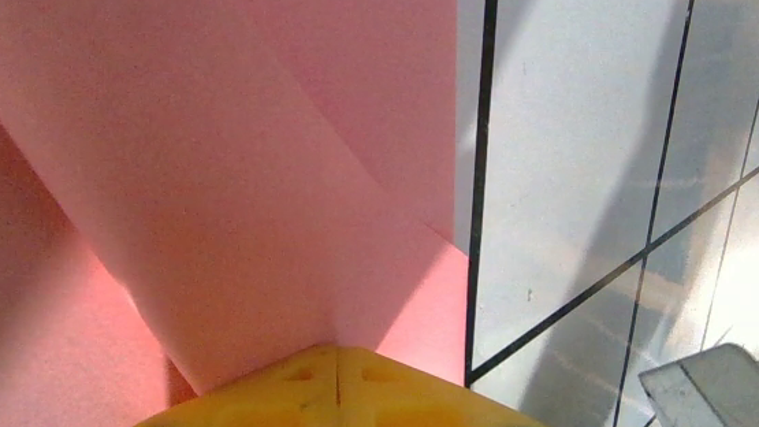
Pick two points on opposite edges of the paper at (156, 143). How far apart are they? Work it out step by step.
Real span ≈ 3.2 cm
Edge pixels: (65, 211), (275, 56)
Apparent span = √((275 − 65)² + (211 − 56)²) = 261 px
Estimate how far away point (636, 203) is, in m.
0.168
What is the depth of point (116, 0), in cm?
5.7
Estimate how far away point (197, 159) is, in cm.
6.7
